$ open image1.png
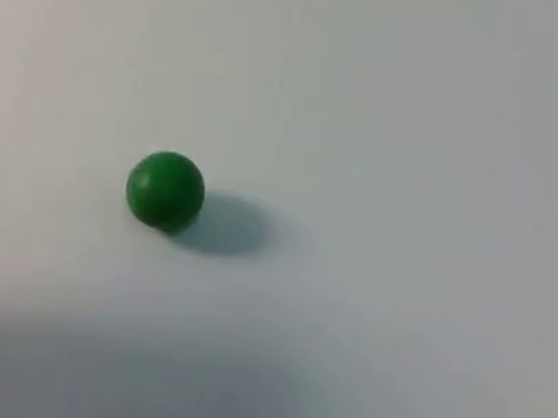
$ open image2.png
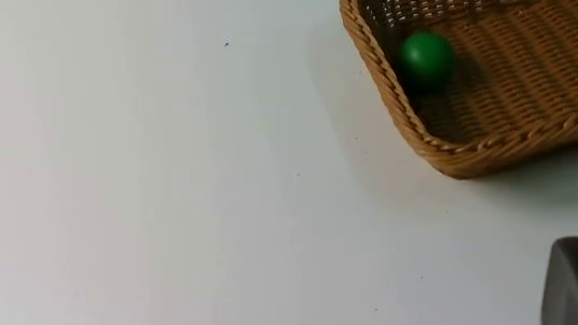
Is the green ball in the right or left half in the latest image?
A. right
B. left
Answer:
A.
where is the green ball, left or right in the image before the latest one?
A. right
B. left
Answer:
B.
